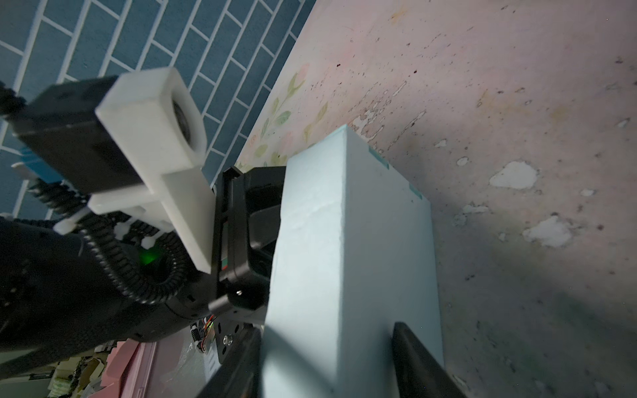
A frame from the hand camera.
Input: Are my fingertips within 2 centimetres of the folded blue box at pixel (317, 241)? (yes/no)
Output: no
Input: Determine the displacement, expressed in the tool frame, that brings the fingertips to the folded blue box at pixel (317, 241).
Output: 0.1 centimetres left / 3.6 centimetres up / 1.2 centimetres forward
